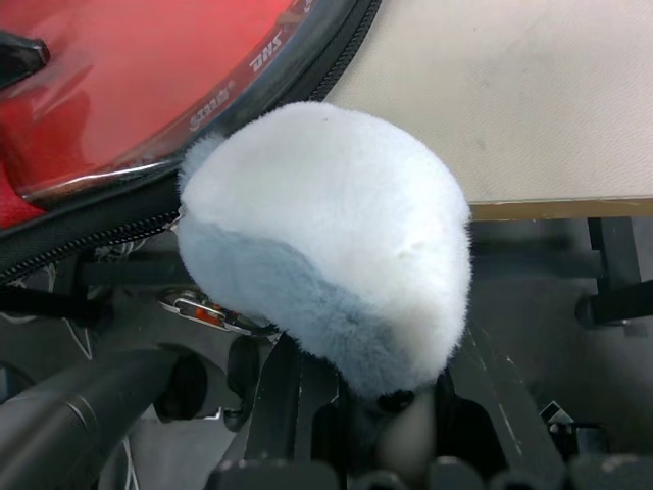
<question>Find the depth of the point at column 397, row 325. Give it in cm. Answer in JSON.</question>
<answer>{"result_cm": 5.6}</answer>
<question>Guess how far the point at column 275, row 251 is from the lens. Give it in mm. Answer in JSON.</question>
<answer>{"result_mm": 60}</answer>
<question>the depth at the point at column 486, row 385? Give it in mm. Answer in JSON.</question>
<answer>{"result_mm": 65}</answer>
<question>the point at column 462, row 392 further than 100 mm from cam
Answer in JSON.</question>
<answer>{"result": false}</answer>
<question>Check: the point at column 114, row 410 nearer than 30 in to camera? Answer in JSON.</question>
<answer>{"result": true}</answer>
